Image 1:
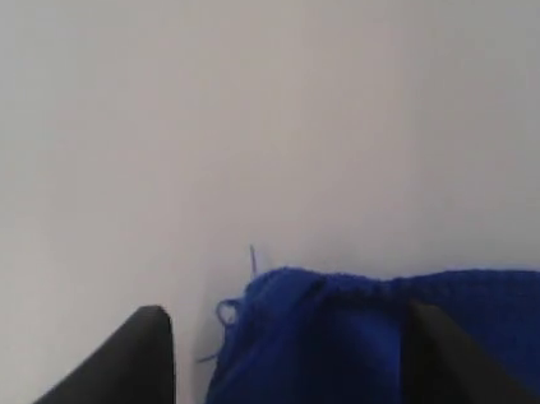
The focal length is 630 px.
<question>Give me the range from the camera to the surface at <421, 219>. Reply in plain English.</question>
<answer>Around 16.1 cm.</answer>
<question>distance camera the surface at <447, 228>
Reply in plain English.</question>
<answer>Approximately 16.1 cm.</answer>
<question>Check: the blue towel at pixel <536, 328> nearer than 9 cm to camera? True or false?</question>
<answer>false</answer>
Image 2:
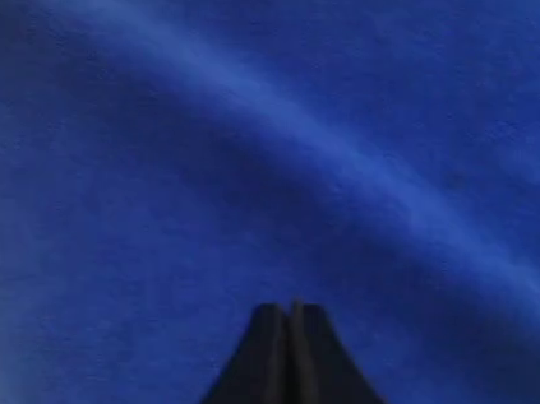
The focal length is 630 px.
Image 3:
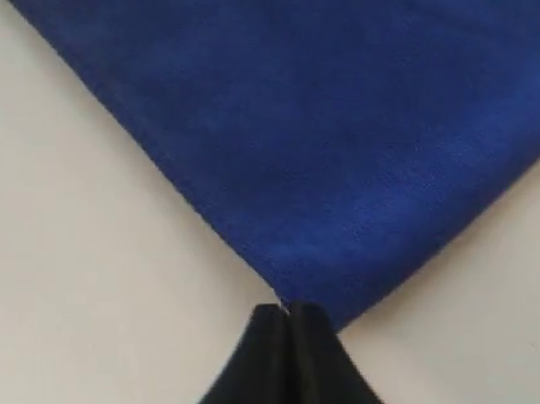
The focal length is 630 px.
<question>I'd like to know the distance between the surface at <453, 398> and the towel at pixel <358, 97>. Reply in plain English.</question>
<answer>Roughly 11.9 cm in a straight line.</answer>
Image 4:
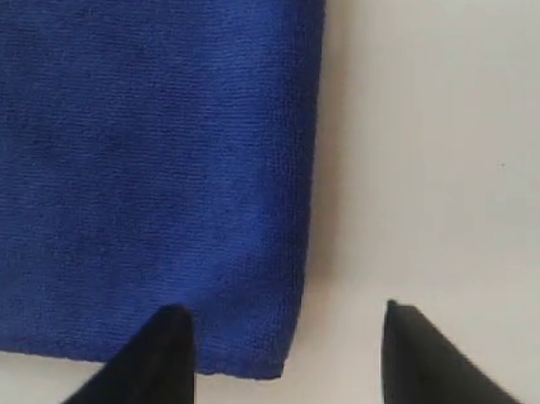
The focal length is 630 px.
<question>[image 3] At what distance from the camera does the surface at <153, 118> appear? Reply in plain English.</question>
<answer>Close to 22.9 cm.</answer>
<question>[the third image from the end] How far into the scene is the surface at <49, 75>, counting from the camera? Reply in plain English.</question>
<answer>About 16.4 cm.</answer>
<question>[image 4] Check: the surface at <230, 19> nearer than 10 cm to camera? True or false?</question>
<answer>false</answer>
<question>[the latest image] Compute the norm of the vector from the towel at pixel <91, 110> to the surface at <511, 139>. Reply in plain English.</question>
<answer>approx 12.1 cm</answer>
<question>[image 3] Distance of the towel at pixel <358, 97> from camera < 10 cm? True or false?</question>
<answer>false</answer>
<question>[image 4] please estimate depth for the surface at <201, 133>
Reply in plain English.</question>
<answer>Looks like 17.8 cm.</answer>
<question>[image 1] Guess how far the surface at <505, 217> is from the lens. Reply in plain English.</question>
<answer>I'd estimate 16.2 cm.</answer>
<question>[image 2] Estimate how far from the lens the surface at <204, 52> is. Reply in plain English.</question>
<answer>Depth: 17.1 cm.</answer>
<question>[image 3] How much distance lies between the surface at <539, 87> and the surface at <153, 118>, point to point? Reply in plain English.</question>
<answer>About 14.8 cm, straight-line.</answer>
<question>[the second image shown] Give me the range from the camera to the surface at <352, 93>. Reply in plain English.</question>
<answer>I'd say 17.9 cm.</answer>
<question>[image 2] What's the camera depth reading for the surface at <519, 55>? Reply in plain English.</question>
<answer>Maybe 18.8 cm.</answer>
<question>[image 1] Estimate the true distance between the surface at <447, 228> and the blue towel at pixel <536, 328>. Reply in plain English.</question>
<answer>I get 3.1 cm.</answer>
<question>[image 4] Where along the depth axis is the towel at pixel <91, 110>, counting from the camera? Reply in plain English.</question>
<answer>That's 18.4 cm.</answer>
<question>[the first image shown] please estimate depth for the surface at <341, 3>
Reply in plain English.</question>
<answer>17.4 cm from the camera.</answer>
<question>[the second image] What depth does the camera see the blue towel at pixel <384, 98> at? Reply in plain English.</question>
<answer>Somewhere near 18.1 cm.</answer>
